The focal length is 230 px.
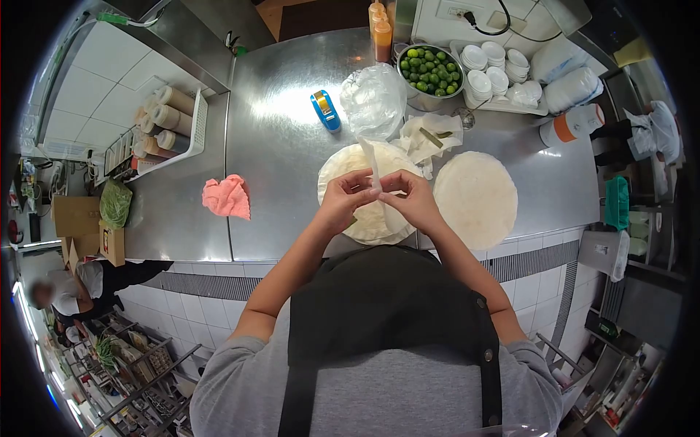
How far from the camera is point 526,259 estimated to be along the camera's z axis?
166.2 centimetres

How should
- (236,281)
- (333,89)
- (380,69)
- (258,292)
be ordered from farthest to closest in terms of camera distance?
1. (236,281)
2. (333,89)
3. (380,69)
4. (258,292)

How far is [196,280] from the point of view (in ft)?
5.401

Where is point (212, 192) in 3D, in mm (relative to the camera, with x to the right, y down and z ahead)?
(-414, -81, 581)

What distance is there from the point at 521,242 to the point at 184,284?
296.0cm

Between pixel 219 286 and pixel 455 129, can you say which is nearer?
pixel 455 129

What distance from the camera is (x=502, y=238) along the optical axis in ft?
1.686

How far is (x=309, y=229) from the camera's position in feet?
1.298

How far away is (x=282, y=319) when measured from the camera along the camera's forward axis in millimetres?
258

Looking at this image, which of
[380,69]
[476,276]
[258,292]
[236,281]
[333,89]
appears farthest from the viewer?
[236,281]

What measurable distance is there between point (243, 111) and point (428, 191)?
0.617 meters

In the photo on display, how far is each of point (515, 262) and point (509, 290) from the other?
0.334 m

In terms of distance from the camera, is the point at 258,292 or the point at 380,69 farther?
the point at 380,69

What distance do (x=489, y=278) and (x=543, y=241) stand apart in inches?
66.65

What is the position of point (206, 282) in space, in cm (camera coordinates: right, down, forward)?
(-126.7, 55.8, 162.8)

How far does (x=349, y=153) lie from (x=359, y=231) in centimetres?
20.3

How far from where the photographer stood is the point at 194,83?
18.95 inches

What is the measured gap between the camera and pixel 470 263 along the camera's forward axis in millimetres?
344

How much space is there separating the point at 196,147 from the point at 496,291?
0.854 m

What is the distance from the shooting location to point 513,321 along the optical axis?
282mm

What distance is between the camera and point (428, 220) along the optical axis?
0.357 m

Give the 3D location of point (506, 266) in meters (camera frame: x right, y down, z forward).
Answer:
(1.375, 0.412, 1.600)

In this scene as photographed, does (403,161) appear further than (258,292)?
Yes
